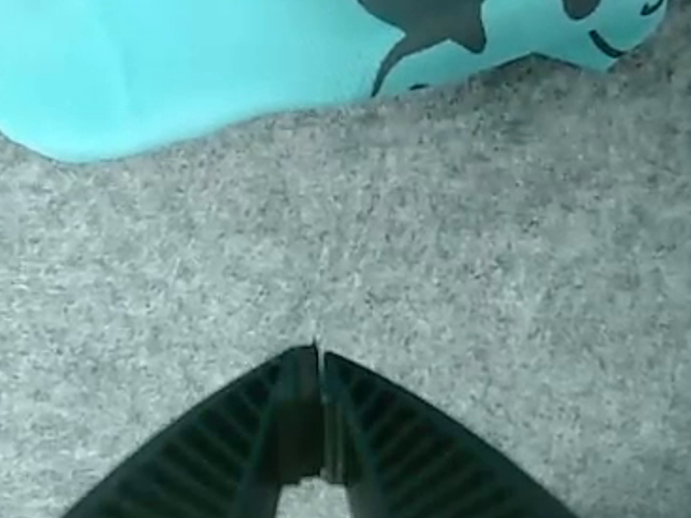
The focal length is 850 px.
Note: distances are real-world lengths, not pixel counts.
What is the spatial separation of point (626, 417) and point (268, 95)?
12.7 centimetres

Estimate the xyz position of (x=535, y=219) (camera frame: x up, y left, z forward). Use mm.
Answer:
(9, -44, 195)

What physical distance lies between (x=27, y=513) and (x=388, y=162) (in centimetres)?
13.5

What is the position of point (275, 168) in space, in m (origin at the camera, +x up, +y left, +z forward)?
(0.021, 0.016, 0.193)

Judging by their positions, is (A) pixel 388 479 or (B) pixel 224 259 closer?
(A) pixel 388 479

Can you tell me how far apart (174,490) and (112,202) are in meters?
0.111

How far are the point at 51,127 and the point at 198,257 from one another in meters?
0.046

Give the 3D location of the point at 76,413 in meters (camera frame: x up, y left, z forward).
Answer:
(-0.039, 0.068, 0.219)

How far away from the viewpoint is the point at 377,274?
201mm

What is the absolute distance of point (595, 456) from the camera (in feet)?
0.711

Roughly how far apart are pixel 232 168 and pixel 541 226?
72mm

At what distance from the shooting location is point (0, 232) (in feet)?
0.662

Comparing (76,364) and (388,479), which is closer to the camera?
(388,479)

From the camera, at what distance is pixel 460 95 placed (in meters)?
0.186

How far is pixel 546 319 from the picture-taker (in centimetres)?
20.4

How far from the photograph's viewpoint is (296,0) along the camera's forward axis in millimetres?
138

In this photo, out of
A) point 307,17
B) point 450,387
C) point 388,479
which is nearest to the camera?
point 388,479

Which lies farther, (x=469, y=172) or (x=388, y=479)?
(x=469, y=172)

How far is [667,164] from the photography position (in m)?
0.189

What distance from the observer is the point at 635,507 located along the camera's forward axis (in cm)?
22.2

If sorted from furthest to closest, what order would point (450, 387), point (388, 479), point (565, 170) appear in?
point (450, 387)
point (565, 170)
point (388, 479)

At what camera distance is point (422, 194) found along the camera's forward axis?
0.194m

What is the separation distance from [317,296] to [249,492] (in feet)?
0.351
